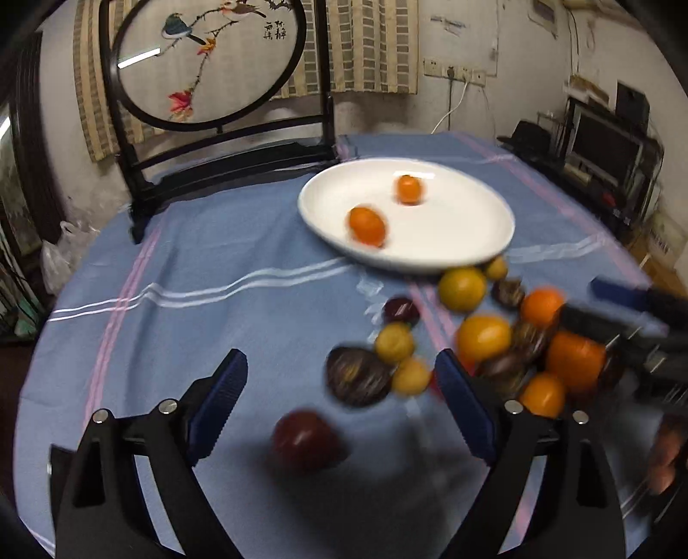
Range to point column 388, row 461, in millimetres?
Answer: ~131 millimetres.
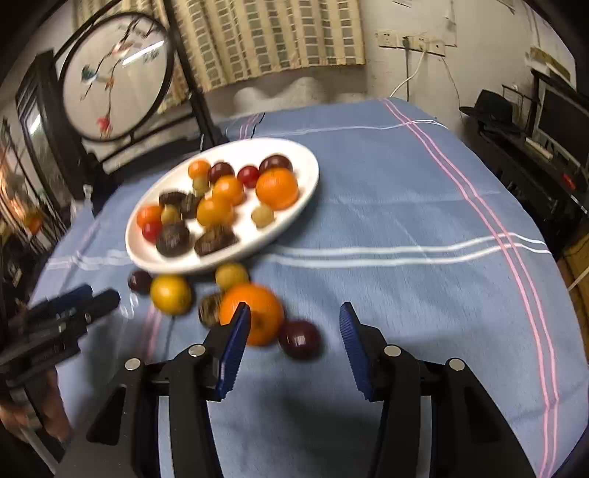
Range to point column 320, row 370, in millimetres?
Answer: ~133 millimetres.
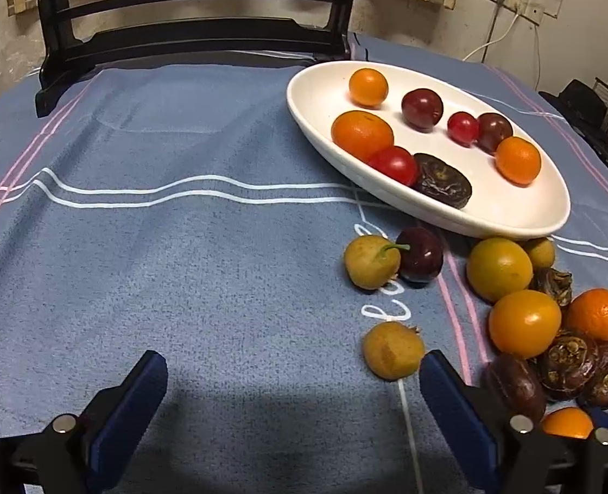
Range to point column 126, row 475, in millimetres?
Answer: ~92 millimetres.
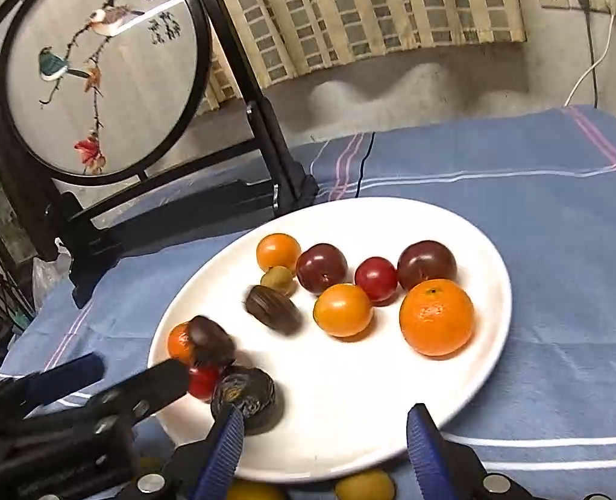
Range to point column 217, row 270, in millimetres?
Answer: ~330 millimetres.
